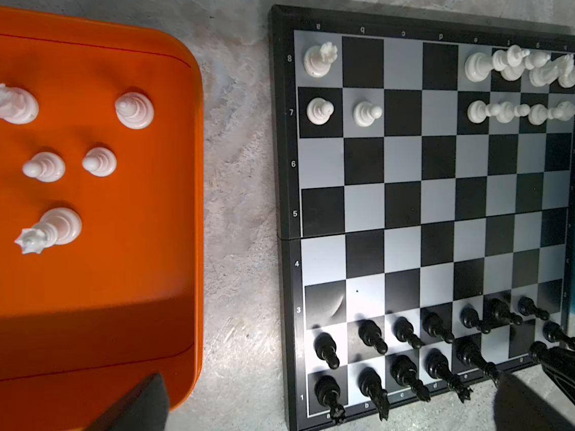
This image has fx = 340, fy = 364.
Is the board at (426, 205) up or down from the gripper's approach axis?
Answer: down
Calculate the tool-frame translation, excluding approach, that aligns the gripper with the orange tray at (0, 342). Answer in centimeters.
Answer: 18.9 cm to the left, 7.3 cm down
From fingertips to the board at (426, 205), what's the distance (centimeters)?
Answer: ~19.2 cm
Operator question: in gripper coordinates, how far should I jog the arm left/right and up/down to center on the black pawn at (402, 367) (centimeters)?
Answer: 6.0 cm to the right, 14.7 cm down
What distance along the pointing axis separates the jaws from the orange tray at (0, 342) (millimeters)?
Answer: ~82 mm
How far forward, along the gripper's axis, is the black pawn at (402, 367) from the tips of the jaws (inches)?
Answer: ~4.8 in
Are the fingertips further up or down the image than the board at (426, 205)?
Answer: down
